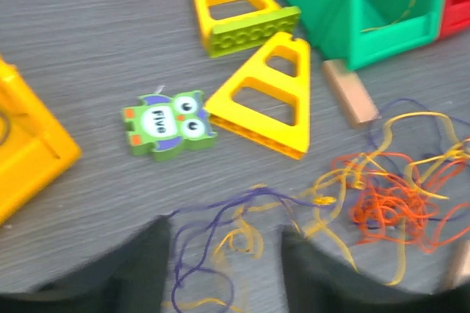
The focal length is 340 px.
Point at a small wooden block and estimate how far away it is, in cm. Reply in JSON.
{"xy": [357, 105], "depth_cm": 32.4}
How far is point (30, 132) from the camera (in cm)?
26.6
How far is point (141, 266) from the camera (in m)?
0.093
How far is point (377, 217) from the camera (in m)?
0.269
